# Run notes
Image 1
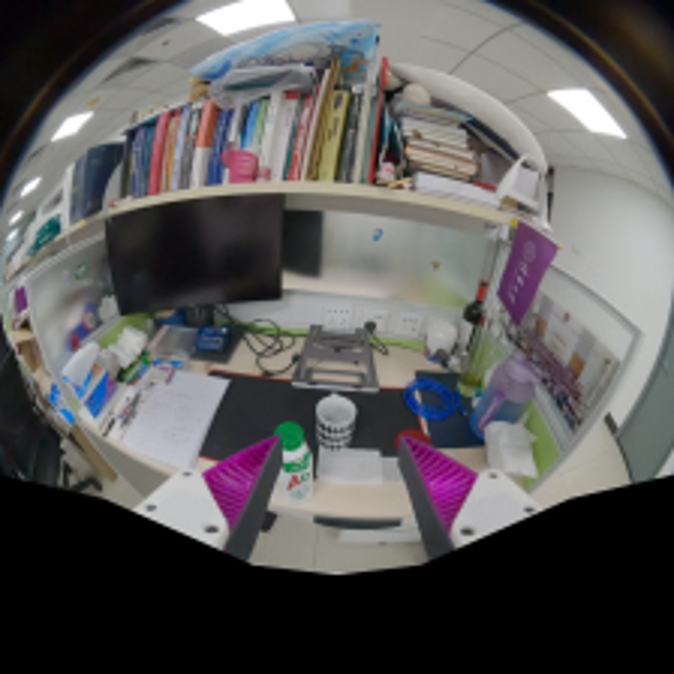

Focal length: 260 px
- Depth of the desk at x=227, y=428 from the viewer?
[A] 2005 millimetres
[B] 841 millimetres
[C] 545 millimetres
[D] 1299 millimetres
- C
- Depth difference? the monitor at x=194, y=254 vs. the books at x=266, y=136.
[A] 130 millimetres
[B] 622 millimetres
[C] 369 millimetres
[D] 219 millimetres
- D
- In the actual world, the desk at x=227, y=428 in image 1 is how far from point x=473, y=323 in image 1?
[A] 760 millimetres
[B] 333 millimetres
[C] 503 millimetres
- A
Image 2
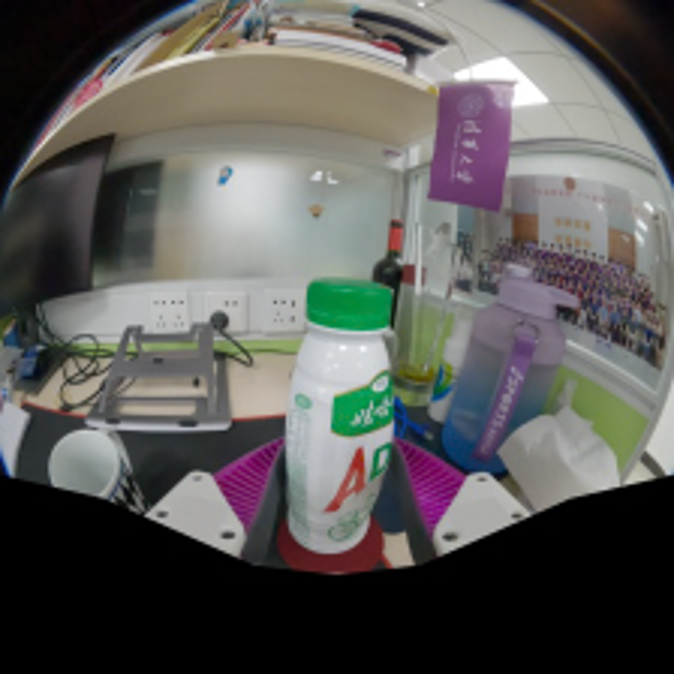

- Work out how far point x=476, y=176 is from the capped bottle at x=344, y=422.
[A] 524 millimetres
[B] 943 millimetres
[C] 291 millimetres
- C
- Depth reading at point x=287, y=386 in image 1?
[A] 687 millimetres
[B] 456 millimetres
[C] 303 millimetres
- A
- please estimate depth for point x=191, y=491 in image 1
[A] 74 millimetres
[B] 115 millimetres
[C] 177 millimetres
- A
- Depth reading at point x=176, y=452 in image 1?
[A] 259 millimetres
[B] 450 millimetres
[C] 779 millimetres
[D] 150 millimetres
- B
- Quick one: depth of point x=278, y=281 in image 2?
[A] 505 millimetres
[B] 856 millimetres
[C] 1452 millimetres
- A
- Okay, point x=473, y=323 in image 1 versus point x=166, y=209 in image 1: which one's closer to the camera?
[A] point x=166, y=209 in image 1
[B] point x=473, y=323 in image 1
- A
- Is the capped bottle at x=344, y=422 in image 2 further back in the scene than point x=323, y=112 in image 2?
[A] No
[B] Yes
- A
